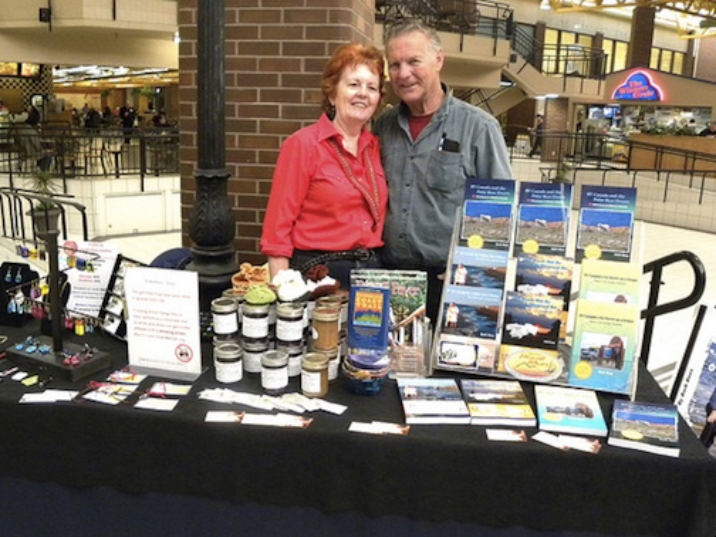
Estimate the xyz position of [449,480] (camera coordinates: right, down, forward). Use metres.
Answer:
(0.25, 0.57, 1.79)

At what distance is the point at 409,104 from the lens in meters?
2.64

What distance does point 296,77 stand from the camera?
136 inches

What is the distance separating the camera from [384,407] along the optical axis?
196 centimetres

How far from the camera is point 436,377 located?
7.16 ft

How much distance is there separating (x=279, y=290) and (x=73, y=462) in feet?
2.56

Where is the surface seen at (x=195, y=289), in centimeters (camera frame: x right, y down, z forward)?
(-49, 6, 198)

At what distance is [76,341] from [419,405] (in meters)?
1.25

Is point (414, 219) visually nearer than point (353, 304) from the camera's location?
No

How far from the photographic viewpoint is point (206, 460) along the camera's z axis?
185 cm

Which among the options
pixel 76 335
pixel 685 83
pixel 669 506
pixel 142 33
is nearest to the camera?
pixel 669 506

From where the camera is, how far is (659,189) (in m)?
13.9

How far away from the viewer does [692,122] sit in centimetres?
2162

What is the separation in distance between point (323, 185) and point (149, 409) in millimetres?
999

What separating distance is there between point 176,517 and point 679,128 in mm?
17480

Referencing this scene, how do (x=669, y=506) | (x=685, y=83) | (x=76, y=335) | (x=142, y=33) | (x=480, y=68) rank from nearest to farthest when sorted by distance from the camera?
(x=669, y=506)
(x=76, y=335)
(x=142, y=33)
(x=480, y=68)
(x=685, y=83)

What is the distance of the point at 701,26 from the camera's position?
82.5 feet

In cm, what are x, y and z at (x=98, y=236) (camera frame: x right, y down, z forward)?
(-401, -49, 1017)

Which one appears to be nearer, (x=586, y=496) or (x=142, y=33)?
(x=586, y=496)

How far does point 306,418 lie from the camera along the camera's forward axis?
1.86 meters

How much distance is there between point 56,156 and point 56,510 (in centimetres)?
1000

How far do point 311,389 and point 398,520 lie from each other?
1.44 ft

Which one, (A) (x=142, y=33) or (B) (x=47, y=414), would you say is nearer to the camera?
(B) (x=47, y=414)
